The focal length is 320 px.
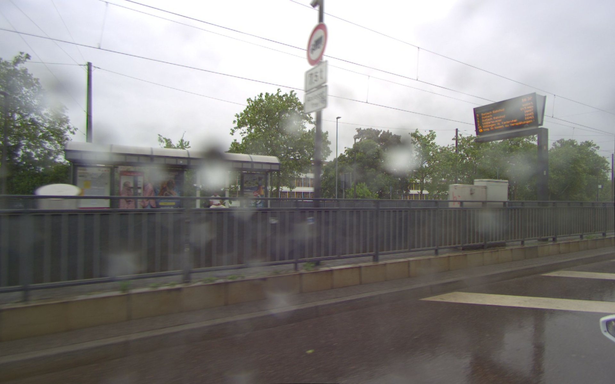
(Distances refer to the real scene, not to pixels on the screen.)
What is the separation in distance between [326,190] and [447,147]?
17.8 metres

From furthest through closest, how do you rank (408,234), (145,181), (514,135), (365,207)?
(365,207)
(145,181)
(514,135)
(408,234)

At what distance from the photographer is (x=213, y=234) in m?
3.80

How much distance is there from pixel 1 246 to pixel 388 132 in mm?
47858

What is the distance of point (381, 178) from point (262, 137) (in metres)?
19.3

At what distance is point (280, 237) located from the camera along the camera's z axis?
4225 millimetres

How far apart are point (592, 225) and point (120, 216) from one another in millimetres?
16044

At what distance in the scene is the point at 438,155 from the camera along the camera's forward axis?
1630 inches

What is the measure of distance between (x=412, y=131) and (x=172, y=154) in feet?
122

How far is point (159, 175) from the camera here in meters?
14.2

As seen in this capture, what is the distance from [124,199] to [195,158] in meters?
3.17

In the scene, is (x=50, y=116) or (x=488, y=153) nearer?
(x=50, y=116)

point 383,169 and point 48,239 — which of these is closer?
point 48,239

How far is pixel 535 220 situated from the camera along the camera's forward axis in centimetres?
742

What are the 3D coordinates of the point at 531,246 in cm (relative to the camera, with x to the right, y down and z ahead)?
(498, 113, 707)

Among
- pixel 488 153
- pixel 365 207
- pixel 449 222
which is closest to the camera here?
pixel 449 222

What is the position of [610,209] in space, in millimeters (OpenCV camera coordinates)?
(9167, 456, 9605)

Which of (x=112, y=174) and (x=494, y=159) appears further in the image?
(x=494, y=159)

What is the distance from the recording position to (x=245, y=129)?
30147 millimetres

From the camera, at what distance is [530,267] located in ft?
20.6

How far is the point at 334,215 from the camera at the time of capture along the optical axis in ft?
51.1

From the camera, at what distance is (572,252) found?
756 cm

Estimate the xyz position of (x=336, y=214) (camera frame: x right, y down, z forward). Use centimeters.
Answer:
(135, 99, 1578)
